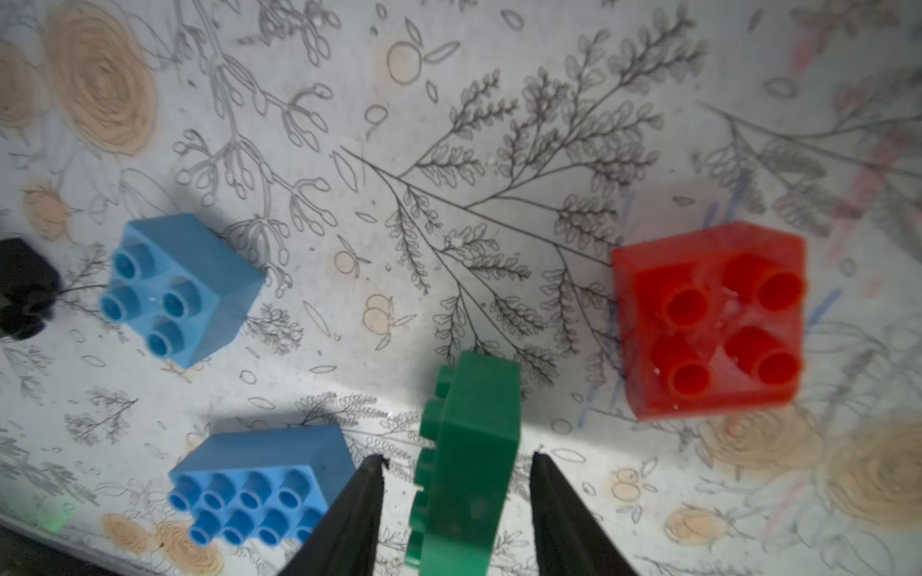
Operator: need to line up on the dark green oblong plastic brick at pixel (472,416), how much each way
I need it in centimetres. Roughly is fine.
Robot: right 0; up 3
